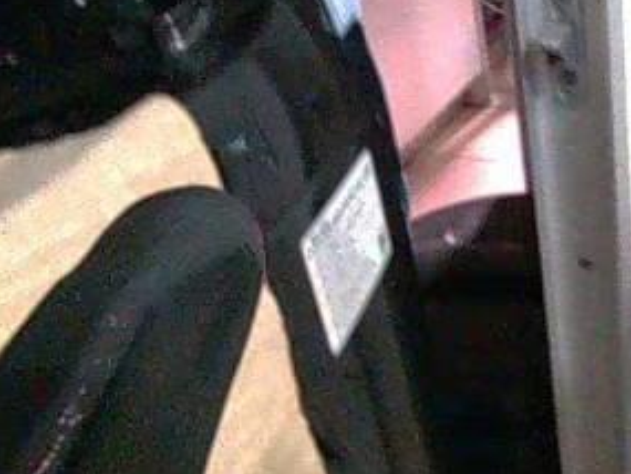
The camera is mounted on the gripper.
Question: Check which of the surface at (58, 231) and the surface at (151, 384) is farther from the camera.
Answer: surface at (58, 231)

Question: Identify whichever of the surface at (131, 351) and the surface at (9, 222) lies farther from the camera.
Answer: surface at (9, 222)

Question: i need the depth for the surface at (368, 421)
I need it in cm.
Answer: 31.6

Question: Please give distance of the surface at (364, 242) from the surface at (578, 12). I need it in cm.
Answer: 13.0

